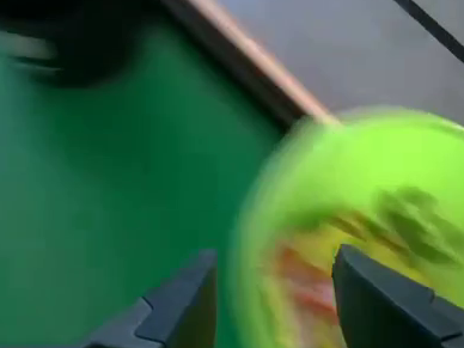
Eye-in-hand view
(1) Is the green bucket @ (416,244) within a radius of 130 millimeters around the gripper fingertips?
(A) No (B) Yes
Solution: A
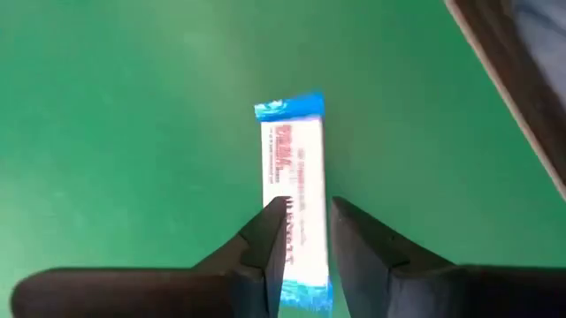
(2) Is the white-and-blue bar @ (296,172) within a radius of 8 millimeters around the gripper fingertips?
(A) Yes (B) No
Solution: B
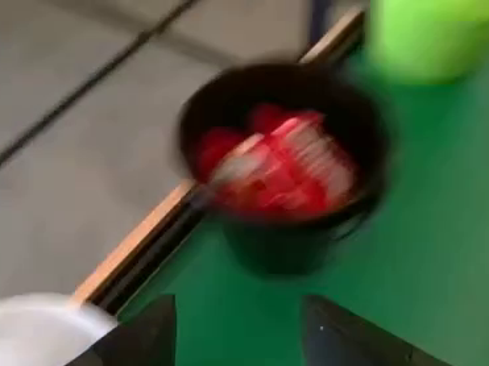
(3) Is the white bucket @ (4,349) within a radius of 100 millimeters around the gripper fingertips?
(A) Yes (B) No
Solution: B
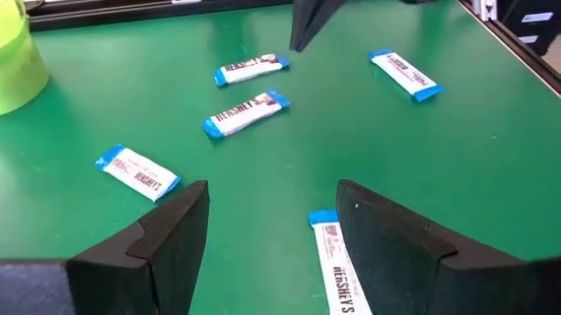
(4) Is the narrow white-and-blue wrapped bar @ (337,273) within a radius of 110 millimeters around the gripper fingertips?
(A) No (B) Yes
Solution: A
